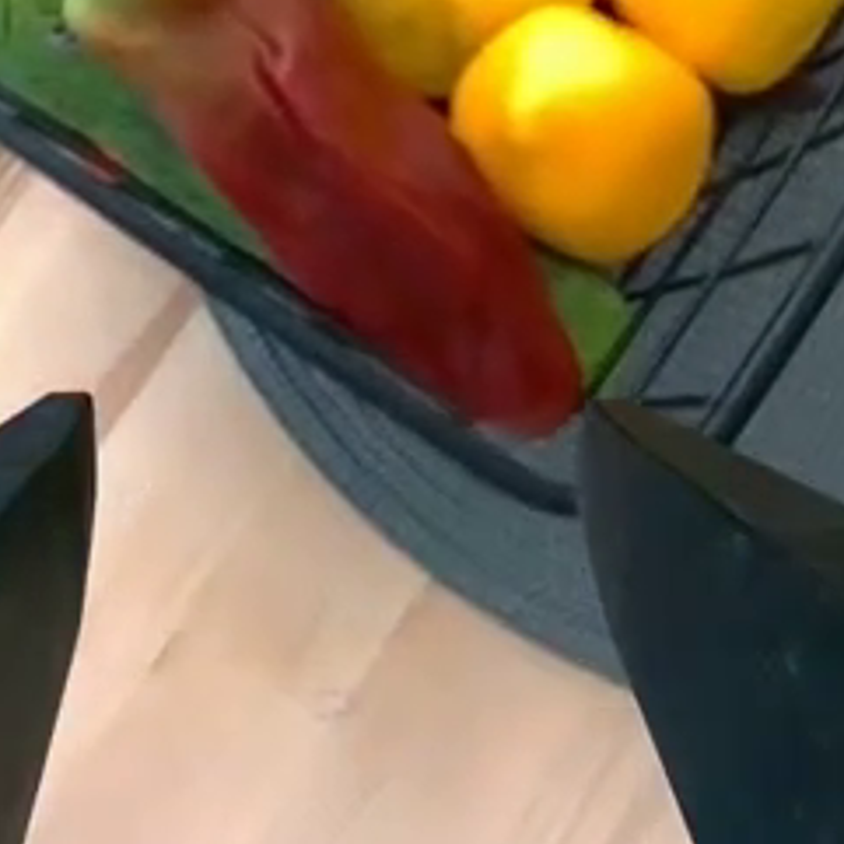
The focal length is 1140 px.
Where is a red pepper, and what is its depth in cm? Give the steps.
Pixel: (330, 155)
Opposite edges: (260, 237), (415, 100)
Apparent span = √((415 − 260)² + (237 − 100)²) = 207 px
Real span ≈ 3.8 cm
Distance = focal length × real span / apparent span = 1140 × 3.8 / 207 = 20.9 cm
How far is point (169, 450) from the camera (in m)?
0.297
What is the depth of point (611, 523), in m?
0.099
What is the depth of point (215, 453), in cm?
29.4
